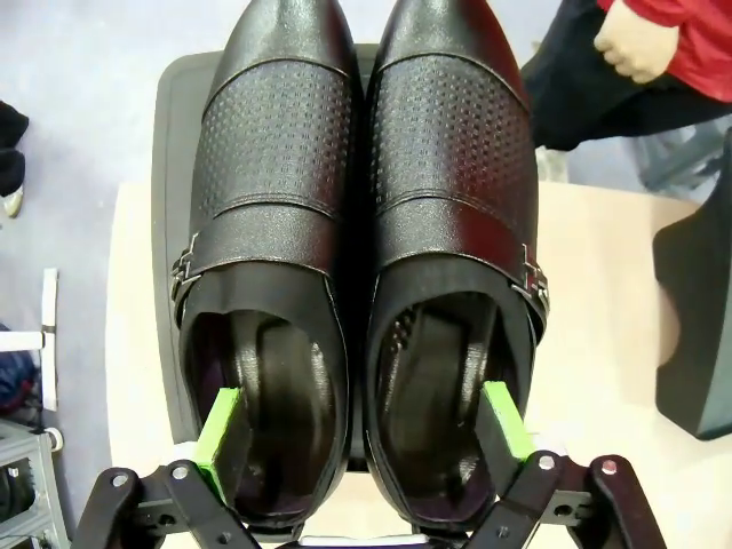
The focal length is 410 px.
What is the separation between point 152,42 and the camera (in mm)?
1329

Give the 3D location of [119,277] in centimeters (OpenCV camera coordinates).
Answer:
(-21.3, -0.3, 31.6)

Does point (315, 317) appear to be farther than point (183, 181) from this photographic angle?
No

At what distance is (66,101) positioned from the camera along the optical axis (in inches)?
51.75

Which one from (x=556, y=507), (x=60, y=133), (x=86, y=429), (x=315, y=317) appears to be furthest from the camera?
(x=60, y=133)

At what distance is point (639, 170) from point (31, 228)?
2.36 m

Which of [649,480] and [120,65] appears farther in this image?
[120,65]

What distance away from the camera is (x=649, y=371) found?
12.08 inches

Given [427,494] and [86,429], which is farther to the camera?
[86,429]

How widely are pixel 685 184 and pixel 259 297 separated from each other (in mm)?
1619

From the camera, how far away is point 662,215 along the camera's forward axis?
0.32 metres

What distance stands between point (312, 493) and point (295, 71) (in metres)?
0.17

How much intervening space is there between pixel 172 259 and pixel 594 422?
344 millimetres

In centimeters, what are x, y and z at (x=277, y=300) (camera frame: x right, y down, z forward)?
(-2.7, 0.6, 12.8)

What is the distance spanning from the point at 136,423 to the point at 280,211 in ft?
0.90

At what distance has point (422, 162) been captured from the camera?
143 mm

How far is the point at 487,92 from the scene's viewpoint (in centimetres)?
14.8

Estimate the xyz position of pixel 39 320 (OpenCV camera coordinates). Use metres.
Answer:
(-1.233, 0.151, 1.223)

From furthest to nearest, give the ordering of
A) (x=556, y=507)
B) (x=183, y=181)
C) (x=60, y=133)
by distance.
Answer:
(x=60, y=133) → (x=183, y=181) → (x=556, y=507)

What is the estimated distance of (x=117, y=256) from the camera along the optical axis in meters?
0.32

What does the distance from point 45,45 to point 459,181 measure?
2.32 meters

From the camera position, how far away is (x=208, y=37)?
132.6 cm

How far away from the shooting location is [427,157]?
0.14m
